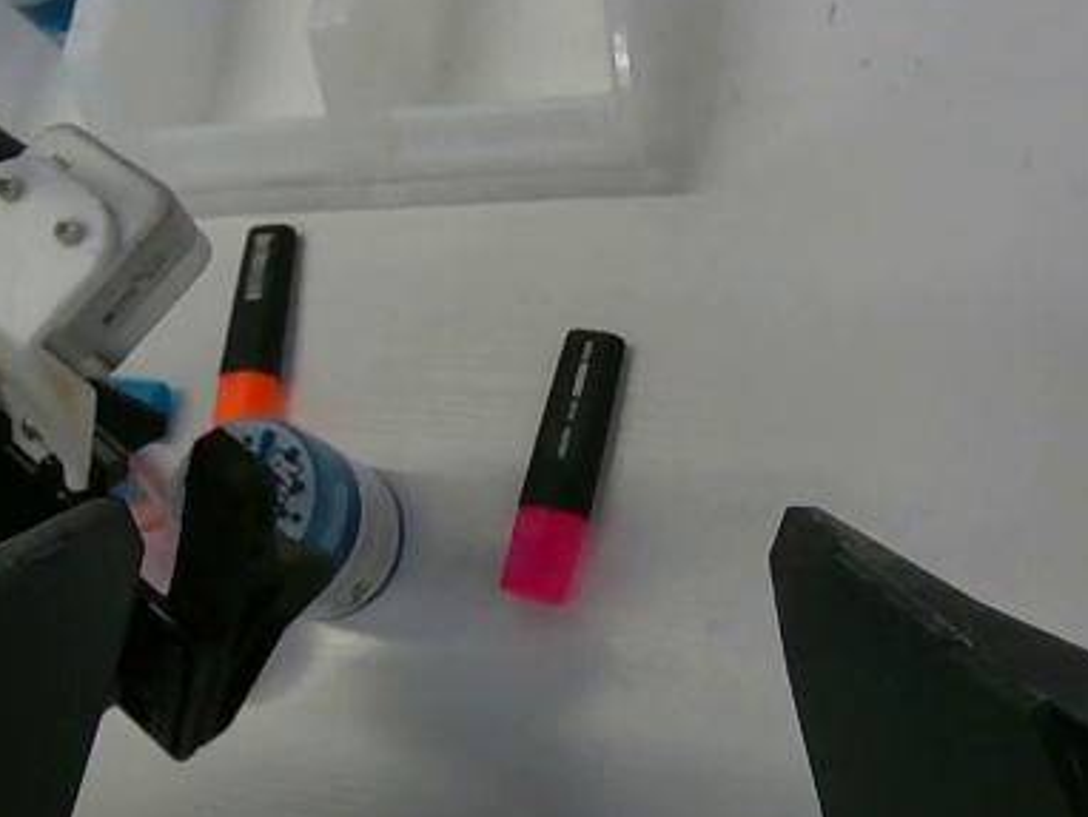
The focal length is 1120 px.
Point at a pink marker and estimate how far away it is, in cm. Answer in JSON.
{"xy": [553, 465], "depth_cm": 41.6}
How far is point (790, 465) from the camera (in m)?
0.402
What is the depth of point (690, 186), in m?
0.450
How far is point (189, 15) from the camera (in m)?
0.535
